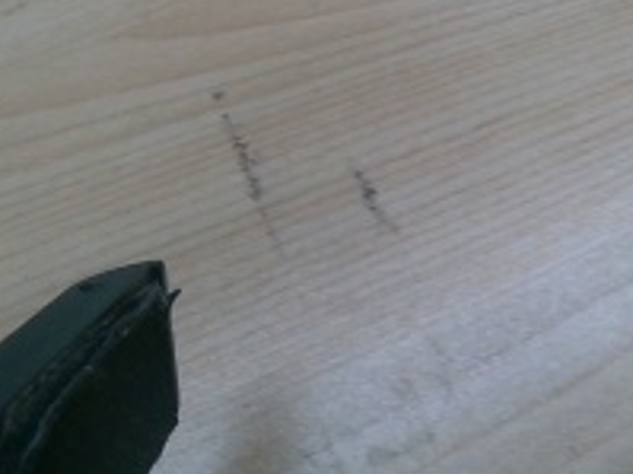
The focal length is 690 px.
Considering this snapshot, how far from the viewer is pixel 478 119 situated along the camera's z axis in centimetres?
14.7

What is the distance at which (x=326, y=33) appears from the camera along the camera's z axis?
162 millimetres

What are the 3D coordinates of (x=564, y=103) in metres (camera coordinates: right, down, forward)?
(0.054, -0.029, 0.146)

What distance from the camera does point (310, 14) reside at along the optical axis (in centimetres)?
16.5

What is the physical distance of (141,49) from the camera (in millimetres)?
166

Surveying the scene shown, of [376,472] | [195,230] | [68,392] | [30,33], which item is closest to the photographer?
[68,392]

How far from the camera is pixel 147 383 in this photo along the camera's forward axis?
0.294 ft

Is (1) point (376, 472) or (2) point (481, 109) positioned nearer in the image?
(1) point (376, 472)

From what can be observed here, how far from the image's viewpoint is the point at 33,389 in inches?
2.68

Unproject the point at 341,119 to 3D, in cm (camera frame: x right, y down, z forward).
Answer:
(0.6, -2.6, 15.1)

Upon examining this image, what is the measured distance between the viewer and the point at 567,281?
0.129 meters

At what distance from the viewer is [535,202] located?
13.7 cm

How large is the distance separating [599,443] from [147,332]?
0.079 metres

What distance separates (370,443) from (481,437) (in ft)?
0.065

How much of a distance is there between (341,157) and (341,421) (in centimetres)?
5.5

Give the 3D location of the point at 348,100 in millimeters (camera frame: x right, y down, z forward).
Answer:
(7, -30, 153)

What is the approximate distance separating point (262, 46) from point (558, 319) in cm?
9.1

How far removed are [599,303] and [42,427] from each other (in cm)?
9.9

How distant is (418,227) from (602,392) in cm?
4.7

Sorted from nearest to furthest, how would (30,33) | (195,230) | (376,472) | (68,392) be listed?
(68,392) → (376,472) → (195,230) → (30,33)

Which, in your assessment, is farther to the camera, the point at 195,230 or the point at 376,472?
the point at 195,230

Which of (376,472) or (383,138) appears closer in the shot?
(376,472)

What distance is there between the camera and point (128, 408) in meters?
0.084
